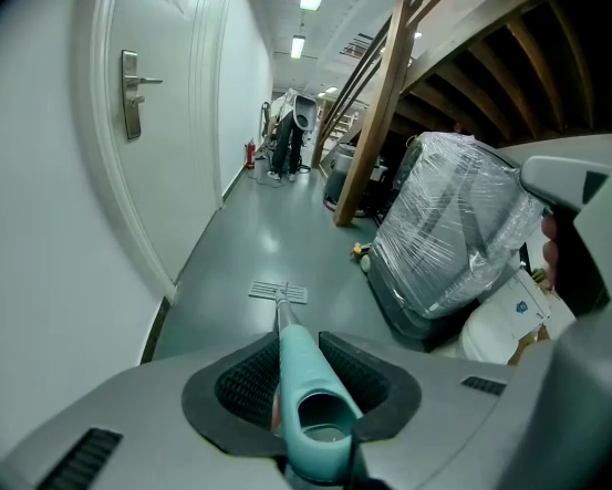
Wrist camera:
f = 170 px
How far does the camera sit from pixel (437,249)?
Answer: approximately 79.7 cm
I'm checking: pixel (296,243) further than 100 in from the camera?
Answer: no
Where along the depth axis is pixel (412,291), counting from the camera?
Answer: approximately 93.4 cm
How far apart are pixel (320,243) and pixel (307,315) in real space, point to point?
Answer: approximately 78.1 cm
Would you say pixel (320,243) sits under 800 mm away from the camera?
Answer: no
